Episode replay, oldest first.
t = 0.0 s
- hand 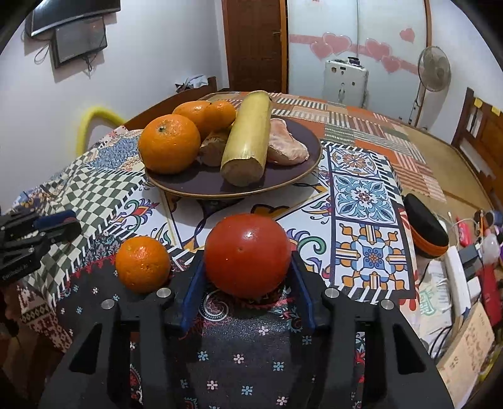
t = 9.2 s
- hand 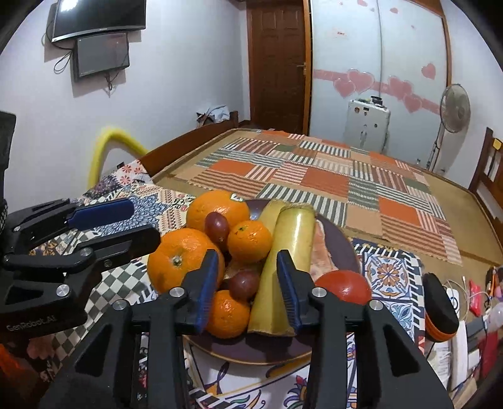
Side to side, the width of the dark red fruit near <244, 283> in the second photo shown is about 22 mm.
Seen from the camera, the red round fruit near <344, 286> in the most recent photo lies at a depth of 104 mm.
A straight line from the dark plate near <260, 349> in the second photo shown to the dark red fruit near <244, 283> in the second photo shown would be 53 mm long.
